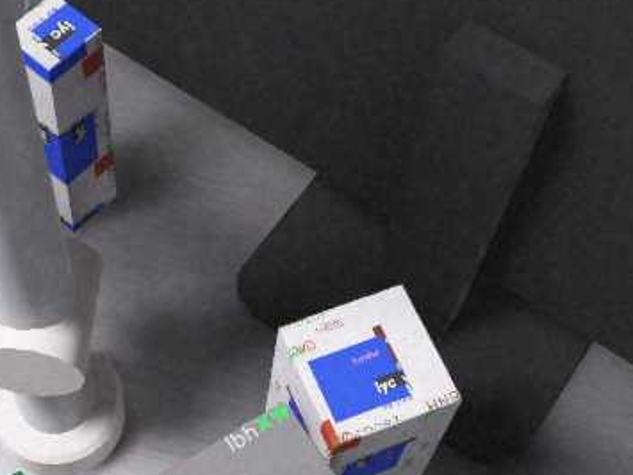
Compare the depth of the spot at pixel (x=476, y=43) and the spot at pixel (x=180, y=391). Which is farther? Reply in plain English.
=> Looks like the spot at pixel (x=180, y=391).
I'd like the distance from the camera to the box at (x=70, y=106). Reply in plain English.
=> Maybe 0.730 metres.
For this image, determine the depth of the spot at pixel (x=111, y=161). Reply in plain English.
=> About 0.825 metres from the camera.
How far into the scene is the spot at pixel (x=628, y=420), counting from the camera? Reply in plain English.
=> I'd say 0.822 metres.
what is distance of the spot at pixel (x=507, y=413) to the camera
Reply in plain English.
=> The camera is 0.805 metres from the spot at pixel (x=507, y=413).
